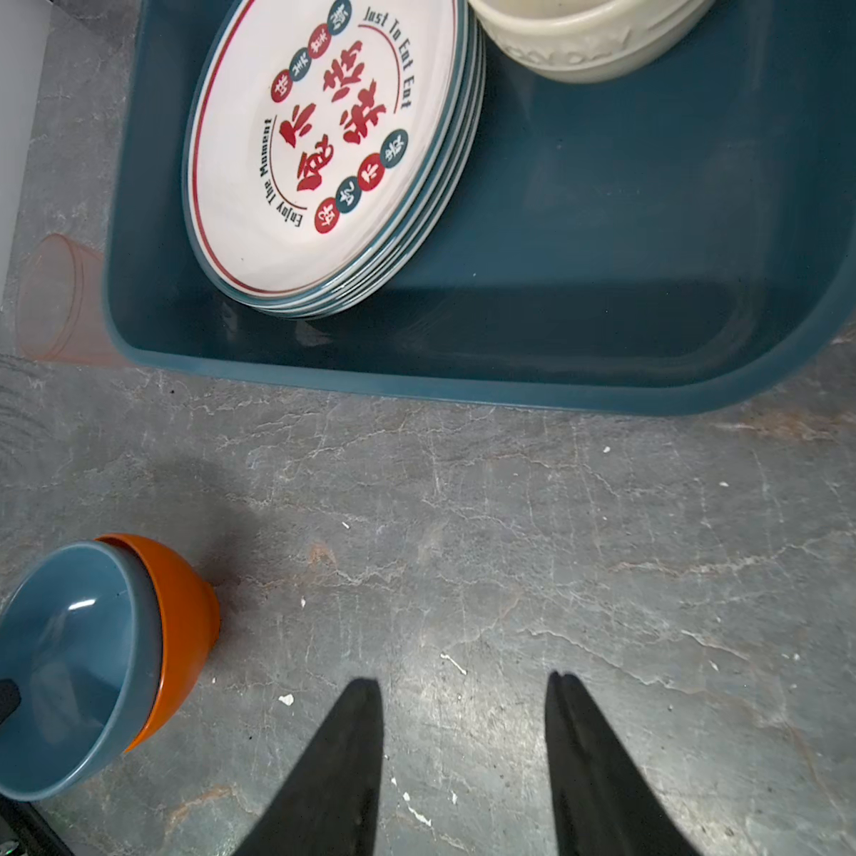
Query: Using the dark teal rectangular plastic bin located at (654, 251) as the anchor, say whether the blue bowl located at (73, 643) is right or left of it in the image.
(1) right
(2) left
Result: 2
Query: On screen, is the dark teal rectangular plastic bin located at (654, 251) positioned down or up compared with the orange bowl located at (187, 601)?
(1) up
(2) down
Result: 1
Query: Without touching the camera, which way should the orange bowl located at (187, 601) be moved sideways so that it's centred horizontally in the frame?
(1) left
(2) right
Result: 2
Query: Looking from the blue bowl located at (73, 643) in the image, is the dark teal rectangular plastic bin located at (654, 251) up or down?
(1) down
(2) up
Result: 2
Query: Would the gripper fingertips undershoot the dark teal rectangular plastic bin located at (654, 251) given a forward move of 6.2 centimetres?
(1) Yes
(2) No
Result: 1
